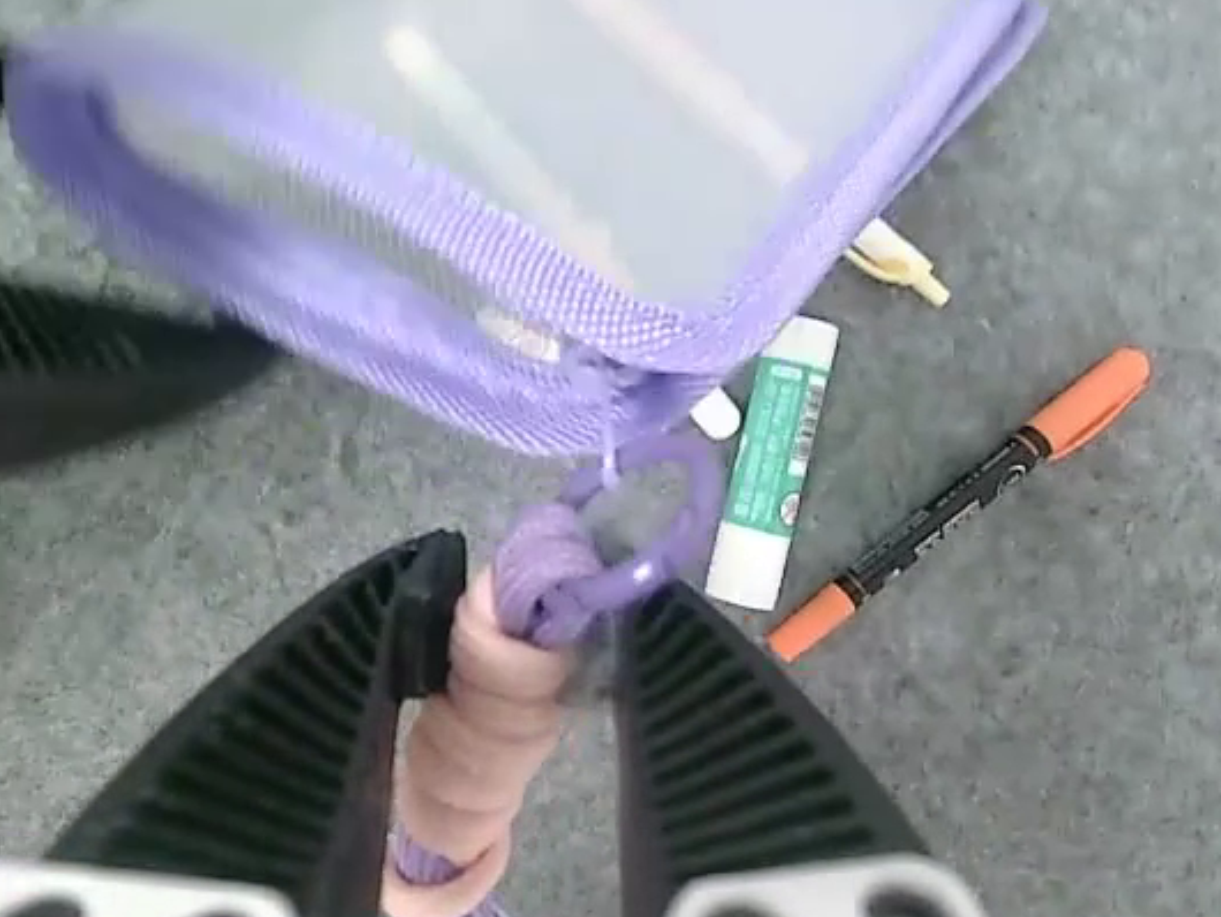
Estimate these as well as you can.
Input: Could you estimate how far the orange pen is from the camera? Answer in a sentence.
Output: The camera is 30.4 centimeters from the orange pen.
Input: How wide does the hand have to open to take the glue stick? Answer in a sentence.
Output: That'd be about 2.1 centimeters.
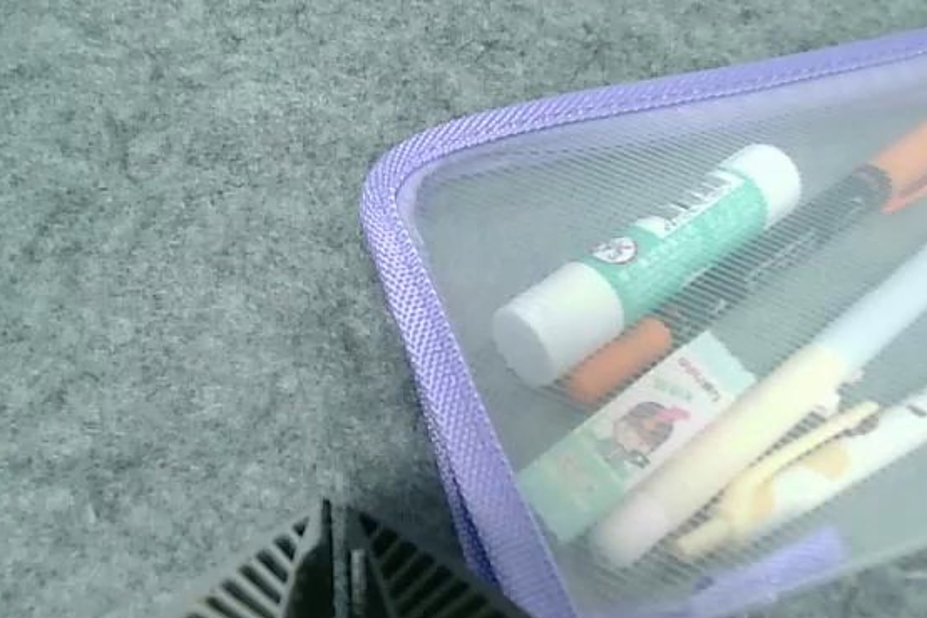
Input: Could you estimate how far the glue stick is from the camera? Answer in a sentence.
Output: The camera is 18.3 centimeters from the glue stick.
